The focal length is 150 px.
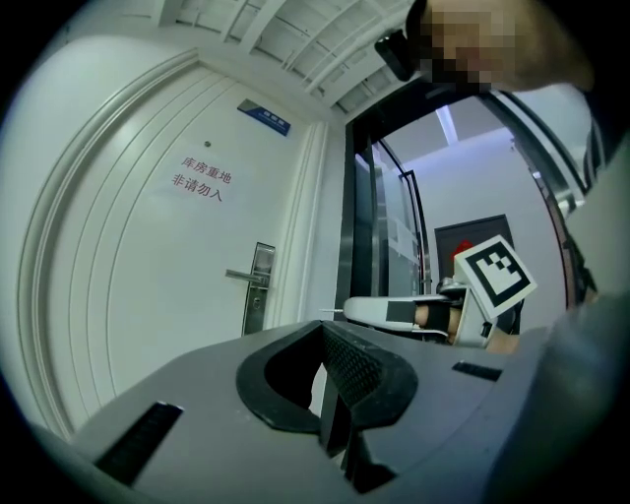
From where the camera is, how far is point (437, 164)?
2.70 meters

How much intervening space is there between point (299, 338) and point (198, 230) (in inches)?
18.99

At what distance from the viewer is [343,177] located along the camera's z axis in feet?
2.92

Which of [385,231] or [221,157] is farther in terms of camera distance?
[385,231]

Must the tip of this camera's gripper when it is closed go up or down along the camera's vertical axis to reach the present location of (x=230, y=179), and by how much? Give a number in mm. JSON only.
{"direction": "up", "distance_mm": 313}

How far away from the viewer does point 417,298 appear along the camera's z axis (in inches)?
4.43

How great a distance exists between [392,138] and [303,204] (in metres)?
4.11

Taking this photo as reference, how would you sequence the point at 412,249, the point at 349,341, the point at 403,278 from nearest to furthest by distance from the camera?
the point at 349,341, the point at 403,278, the point at 412,249

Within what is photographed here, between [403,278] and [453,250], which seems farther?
[453,250]

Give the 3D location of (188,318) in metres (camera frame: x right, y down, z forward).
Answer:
(-0.371, 0.198, 0.327)

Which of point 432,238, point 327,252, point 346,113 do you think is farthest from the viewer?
point 432,238

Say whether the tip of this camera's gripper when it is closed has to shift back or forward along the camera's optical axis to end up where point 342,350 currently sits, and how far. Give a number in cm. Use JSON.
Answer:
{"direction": "back", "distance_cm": 3.0}

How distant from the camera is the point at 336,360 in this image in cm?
8.4

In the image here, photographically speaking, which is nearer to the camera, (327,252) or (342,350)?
(342,350)

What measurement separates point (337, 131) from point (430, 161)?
135.37 inches

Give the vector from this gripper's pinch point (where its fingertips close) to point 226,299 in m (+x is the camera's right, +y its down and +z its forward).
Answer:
(-0.290, 0.102, 0.301)

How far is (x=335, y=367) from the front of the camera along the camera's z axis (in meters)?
0.08

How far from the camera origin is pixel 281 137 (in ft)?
2.14

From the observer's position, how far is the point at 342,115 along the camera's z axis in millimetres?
1153

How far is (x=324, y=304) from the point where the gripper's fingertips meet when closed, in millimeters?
531

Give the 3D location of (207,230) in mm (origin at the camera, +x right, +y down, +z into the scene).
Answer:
(-346, -61, 404)

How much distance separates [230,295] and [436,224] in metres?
3.72

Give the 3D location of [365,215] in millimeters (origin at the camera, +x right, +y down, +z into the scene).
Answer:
(287, -208, 842)

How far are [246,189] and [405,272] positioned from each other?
95.0 centimetres

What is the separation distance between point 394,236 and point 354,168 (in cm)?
50.2

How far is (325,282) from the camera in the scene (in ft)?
2.09

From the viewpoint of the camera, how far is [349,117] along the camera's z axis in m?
1.17
